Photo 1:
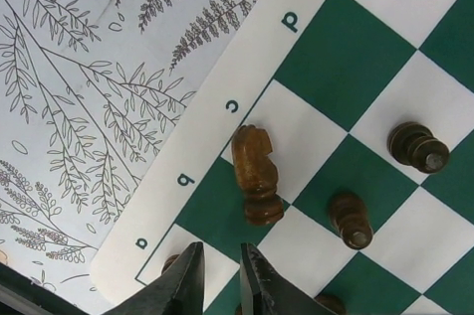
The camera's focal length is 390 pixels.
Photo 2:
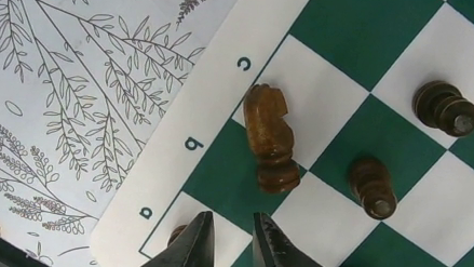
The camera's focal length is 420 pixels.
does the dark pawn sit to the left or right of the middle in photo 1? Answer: Right
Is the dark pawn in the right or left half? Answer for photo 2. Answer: Right
